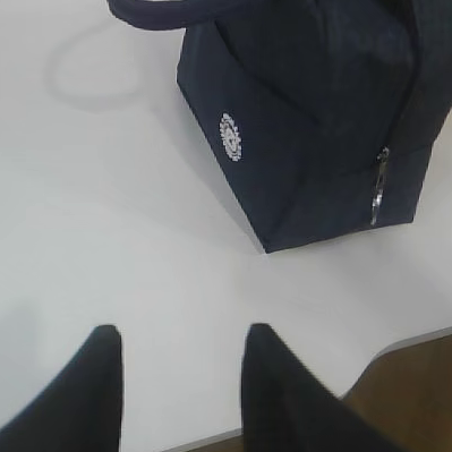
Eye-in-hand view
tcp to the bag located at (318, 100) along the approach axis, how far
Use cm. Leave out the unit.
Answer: 20.6
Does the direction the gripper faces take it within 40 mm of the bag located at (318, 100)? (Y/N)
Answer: N
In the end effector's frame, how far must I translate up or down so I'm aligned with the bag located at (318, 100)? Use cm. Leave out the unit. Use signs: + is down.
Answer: -2.3
